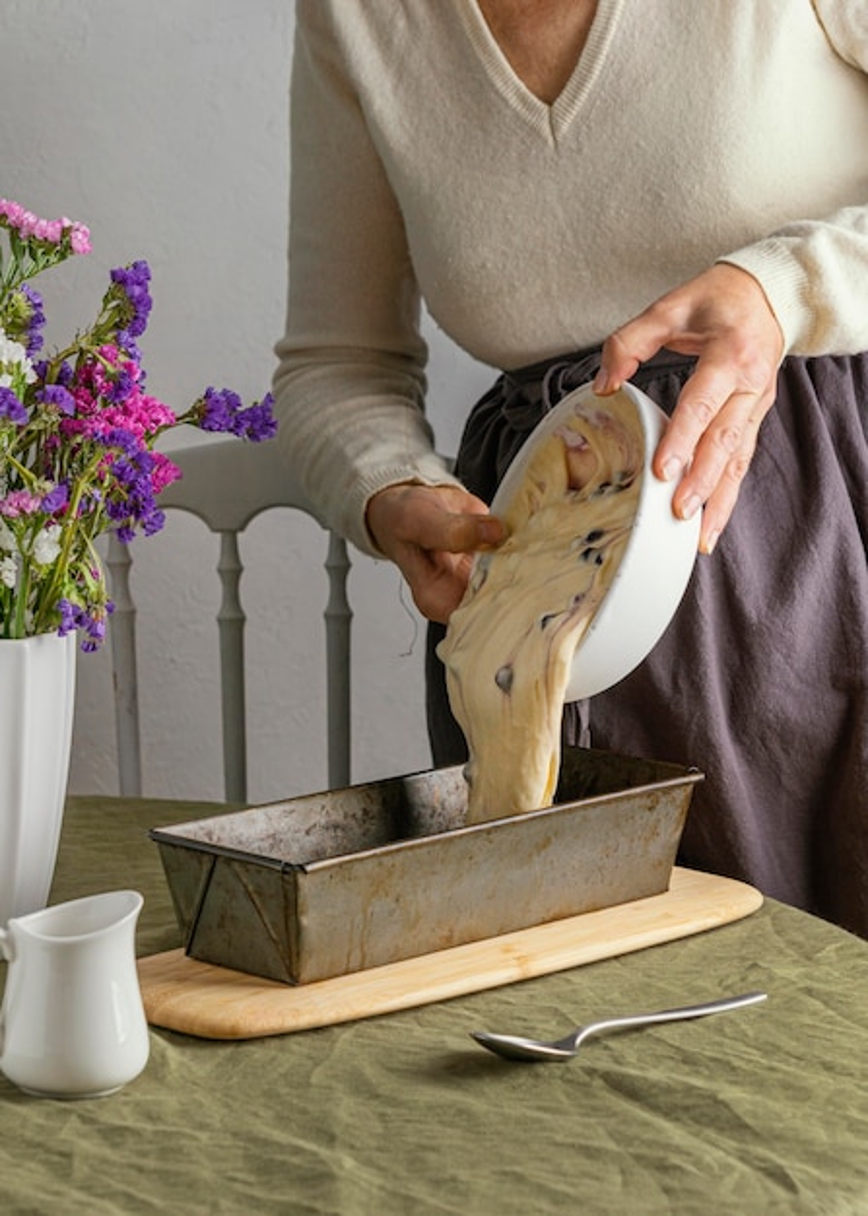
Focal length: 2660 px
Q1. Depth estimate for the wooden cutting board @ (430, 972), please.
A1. 4.7 ft

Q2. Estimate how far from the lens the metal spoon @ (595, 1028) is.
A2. 4.4 ft

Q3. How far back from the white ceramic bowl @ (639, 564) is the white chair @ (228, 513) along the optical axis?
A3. 2.9 ft

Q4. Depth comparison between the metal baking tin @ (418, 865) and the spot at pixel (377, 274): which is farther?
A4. the spot at pixel (377, 274)

